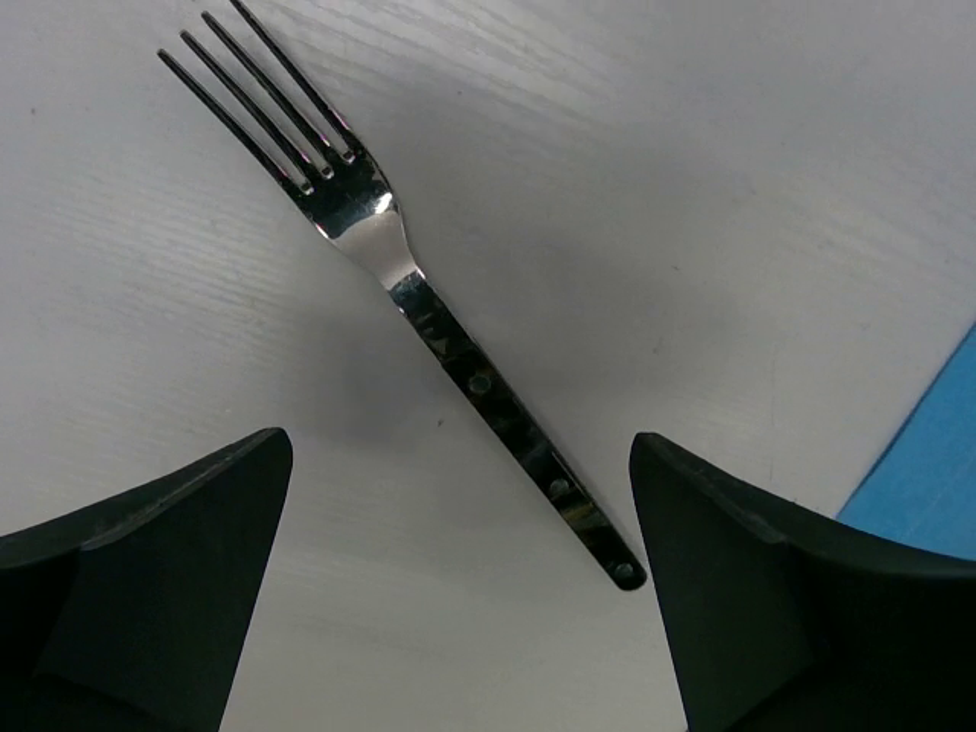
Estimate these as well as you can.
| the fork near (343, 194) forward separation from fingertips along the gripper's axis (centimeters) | 5.6 |
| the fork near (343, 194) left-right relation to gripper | left |
